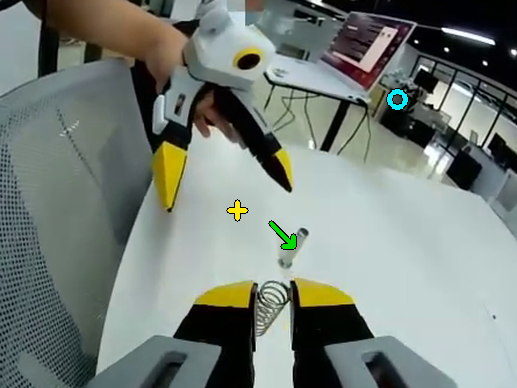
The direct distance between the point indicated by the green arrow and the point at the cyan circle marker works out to 198.7 inches.
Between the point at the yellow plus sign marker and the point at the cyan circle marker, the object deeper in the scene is the point at the cyan circle marker.
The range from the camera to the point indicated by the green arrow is 10.3 inches.
